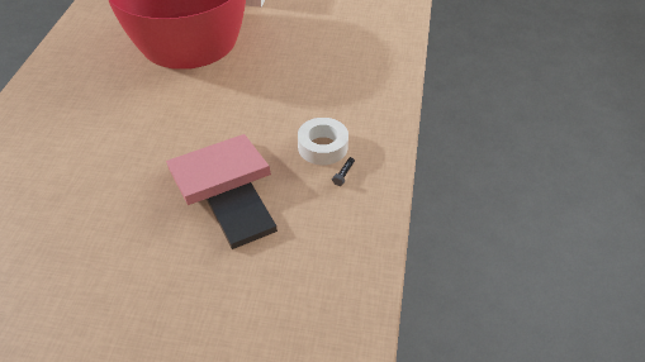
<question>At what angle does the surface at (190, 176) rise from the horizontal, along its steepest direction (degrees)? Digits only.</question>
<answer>11</answer>
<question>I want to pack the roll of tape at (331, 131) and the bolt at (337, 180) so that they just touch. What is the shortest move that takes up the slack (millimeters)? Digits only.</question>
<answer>9</answer>
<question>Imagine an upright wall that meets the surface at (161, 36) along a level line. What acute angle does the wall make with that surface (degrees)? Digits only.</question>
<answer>10</answer>
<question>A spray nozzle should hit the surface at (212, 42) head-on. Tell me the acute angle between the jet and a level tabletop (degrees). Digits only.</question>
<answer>16</answer>
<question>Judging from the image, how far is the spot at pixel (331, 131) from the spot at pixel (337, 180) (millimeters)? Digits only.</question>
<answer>71</answer>
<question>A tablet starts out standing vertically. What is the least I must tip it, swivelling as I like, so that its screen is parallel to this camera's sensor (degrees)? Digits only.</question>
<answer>48</answer>
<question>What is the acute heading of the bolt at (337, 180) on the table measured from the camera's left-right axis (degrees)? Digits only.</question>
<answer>63</answer>
